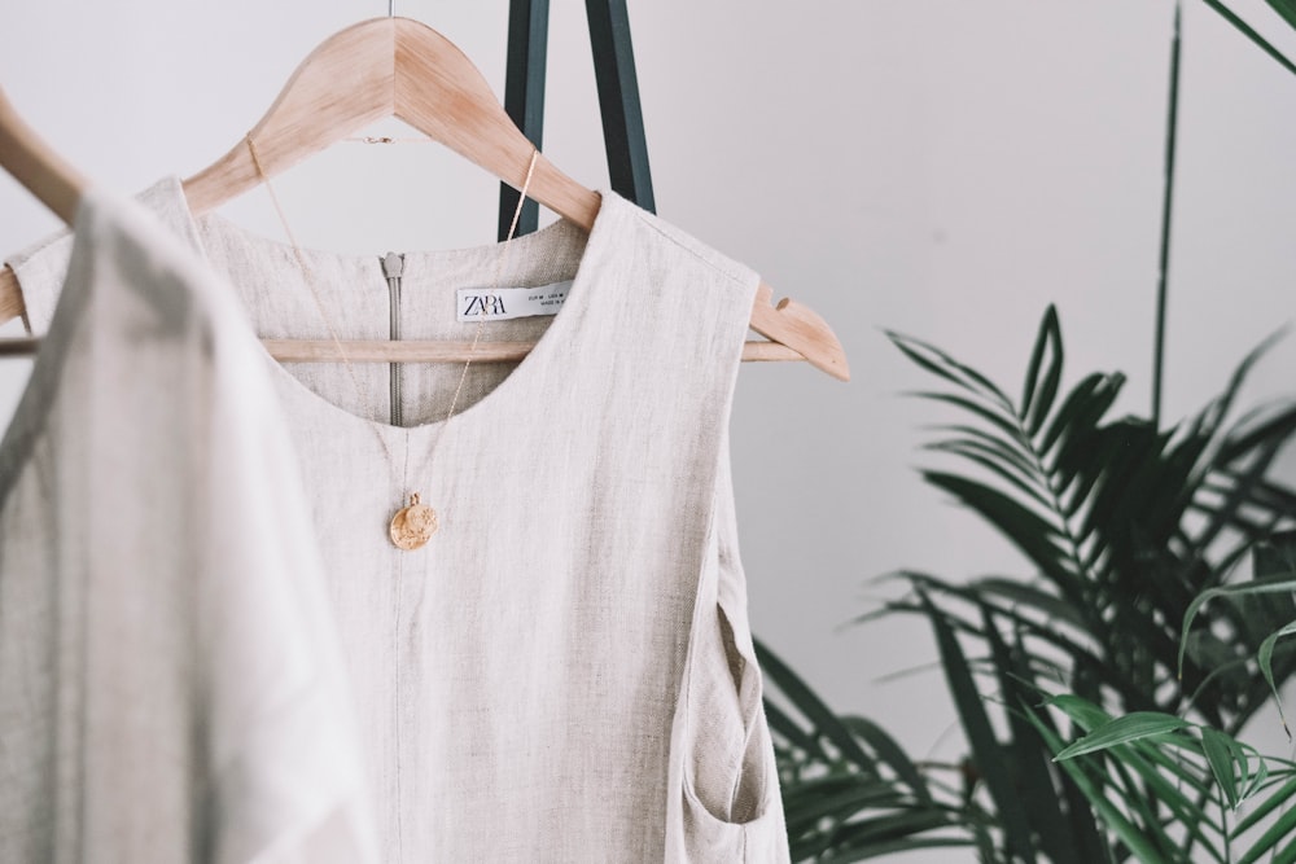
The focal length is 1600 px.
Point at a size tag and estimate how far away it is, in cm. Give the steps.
Pixel: (511, 302)
Edge pixels: (456, 308), (565, 297)
Apparent span = √((565 − 456)² + (308 − 297)²) = 110 px
Physical span ≈ 5.4 cm
Depth = focal length × physical span / apparent span = 1600 × 5.4 / 110 = 78.5 cm
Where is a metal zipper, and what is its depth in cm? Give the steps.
Pixel: (394, 293)
Edge pixels: (393, 253), (397, 425)
Apparent span = √((397 − 393)² + (425 − 253)²) = 172 px
Physical span ≈ 8.5 cm
Depth = focal length × physical span / apparent span = 1600 × 8.5 / 172 = 79.1 cm
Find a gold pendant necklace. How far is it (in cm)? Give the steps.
Pixel: (414, 513)
Edge pixels: (250, 136), (425, 544)
Apparent span = √((425 − 250)² + (544 − 136)²) = 444 px
Physical span ≈ 20.1 cm
Depth = focal length × physical span / apparent span = 1600 × 20.1 / 444 = 72.4 cm
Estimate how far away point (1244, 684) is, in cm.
100.0
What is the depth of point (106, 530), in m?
0.476
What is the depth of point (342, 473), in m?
0.718
